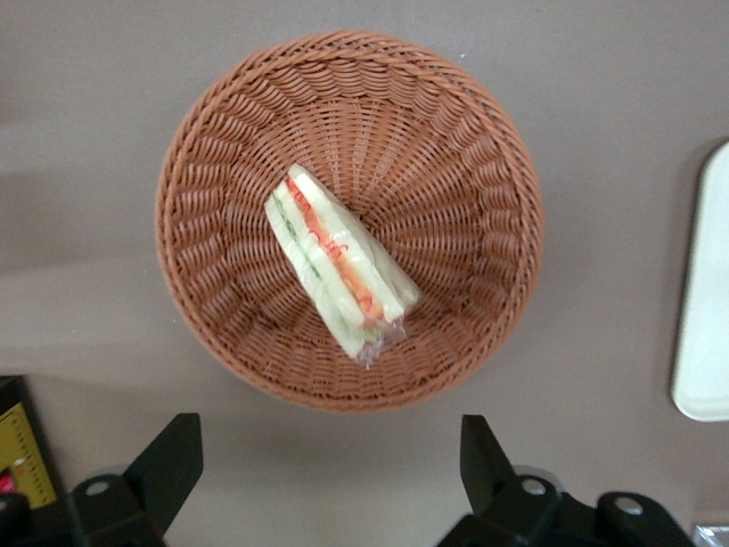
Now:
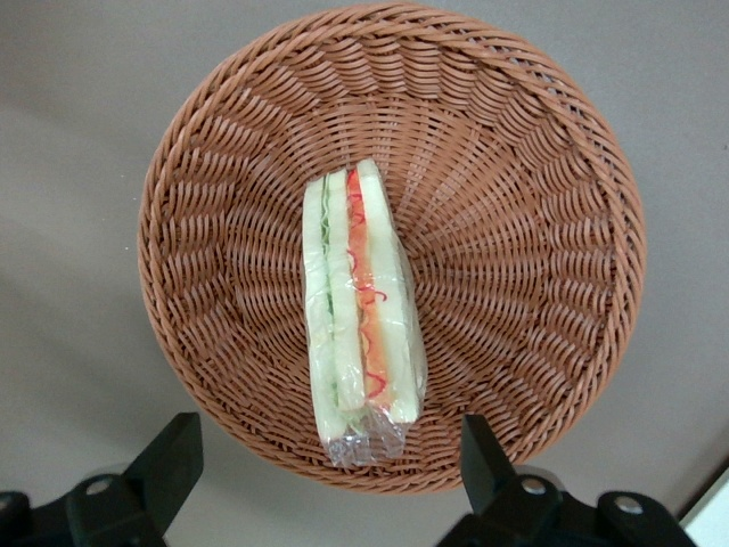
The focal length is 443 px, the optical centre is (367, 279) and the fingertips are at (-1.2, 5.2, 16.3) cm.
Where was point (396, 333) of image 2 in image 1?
[363, 263]
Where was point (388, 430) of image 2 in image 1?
[391, 329]
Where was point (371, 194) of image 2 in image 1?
[306, 187]
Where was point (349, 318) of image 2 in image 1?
[329, 272]
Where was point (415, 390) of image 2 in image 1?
[396, 295]
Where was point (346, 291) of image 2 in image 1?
[321, 256]
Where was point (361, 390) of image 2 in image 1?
[358, 311]
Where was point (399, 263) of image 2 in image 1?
[347, 221]
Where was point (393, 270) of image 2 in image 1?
[343, 226]
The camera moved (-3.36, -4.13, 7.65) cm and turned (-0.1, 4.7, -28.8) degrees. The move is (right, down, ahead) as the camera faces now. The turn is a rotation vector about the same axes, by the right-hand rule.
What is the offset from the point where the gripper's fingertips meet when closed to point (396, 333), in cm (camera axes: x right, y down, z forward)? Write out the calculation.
In image 1: (363, 263)
Lens distortion: small
Without the rotation = (363, 263) rotated by (0.1, -4.7, 28.8) degrees = (337, 253)
Parallax in y = 253 - 333 = -80 px
Pixels from centre = 253 - 279 = -26 px
Depth = (focal length * move down - pixels from centre * move ahead) / parallax = (443 * (-4.13) - (-26) * 7.65) / (-80) = (-1829.59 - (-198.9)) / (-80) = -1630.69 / (-80) = 20.4 cm
Right of the camera = (x - centre x) * depth / focal length = (396 - 367) * 20.4 / 443 = 1.3 cm
Down from the camera = (y - centre y) * depth / focal length = (333 - 279) * 20.4 / 443 = 2.5 cm
From the fingertips = (right, down, depth) - fingertips = (1.3, 2.5, 20.4) - (-1.2, 5.2, 16.3) = (2.5, -2.7, 4.1) cm
If I closed now, would that point be between the fingertips? no
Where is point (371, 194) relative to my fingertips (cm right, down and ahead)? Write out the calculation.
In image 1: (306, 187)
Lens distortion: small
Without the rotation = (306, 187) rotated by (0.1, -4.7, 28.8) degrees = (323, 158)
Parallax in x = 323 - 371 = -48 px
Pixels from centre = 323 - 367 = -44 px
Depth = (focal length * move right - pixels from centre * move ahead) / parallax = (443 * (-3.36) - (-44) * 7.65) / (-48) = (-1488.48 - (-336.6)) / (-48) = -1151.88 / (-48) = 24.0 cm
Right of the camera = (x - centre x) * depth / focal length = (371 - 367) * 24.0 / 443 = 0.2 cm
Down from the camera = (y - centre y) * depth / focal length = (194 - 279) * 24.0 / 443 = -4.6 cm
From the fingertips = (right, down, depth) - fingertips = (0.2, -4.6, 24.0) - (-1.2, 5.2, 16.3) = (1.4, -9.8, 7.7) cm
If I closed now, would that point be between the fingertips? no
